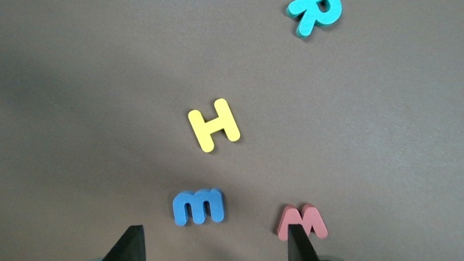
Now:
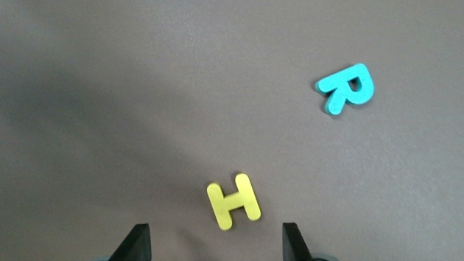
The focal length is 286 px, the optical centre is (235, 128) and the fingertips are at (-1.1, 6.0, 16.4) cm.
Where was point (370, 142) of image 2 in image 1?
[341, 63]
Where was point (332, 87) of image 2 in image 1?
[302, 9]
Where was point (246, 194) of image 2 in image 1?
[225, 118]
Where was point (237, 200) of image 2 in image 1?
[217, 124]
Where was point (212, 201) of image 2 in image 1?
[194, 126]
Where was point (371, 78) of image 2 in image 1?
out of view
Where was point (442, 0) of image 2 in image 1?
out of view
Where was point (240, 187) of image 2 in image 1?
[219, 112]
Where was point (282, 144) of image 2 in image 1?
[257, 69]
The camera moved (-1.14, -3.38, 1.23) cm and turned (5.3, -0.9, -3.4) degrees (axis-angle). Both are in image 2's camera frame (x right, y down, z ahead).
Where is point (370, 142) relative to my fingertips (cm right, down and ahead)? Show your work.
In image 1: (341, 63)
Lens distortion: small
Without the rotation = (341, 63) rotated by (-5.3, 0.9, 3.4) degrees = (347, 96)
Disparity in y = 96 − 142 = -46 px
Pixels from centre = 96 − 128 = -32 px
Depth = (focal length × move down − pixels from centre × move ahead) ÷ disparity = (286 × (-3.38) − (-32) × 1.23) ÷ (-46) = (-966.68 − (-39.36)) ÷ (-46) = -927.32 ÷ (-46) = 20.2 cm
Right of the camera ≈ 9.7 cm
Down from the camera ≈ 1.0 cm
From the fingertips = (right, down, depth) − fingertips = (9.7, 1.0, 20.2) − (-1.1, 6.0, 16.4) = (10.8, -5.0, 3.8) cm
Would closing now pinch that exact spot? no
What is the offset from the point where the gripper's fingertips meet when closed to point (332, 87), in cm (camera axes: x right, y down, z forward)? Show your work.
In image 1: (302, 9)
Lens distortion: small
Without the rotation = (302, 9) rotated by (-5.3, 0.9, 3.4) degrees = (310, 43)
Disparity in y = 43 − 87 = -44 px
Pixels from centre = 43 − 128 = -85 px
Depth = (focal length × move down − pixels from centre × move ahead) ÷ disparity = (286 × (-3.38) − (-85) × 1.23) ÷ (-44) = (-966.68 − (-104.55)) ÷ (-44) = -862.13 ÷ (-44) = 19.6 cm
Right of the camera = (x − centre x) × depth ÷ focal length = (332 − 235) × 19.6 ÷ 286 = 6.6 cm
Down from the camera = (y − centre y) × depth ÷ focal length = (87 − 128) × 19.6 ÷ 286 = -2.8 cm
From the fingertips = (right, down, depth) − fingertips = (6.6, -2.8, 19.6) − (-1.1, 6.0, 16.4) = (7.7, -8.8, 3.2) cm
Would closing now pinch that exact spot? no
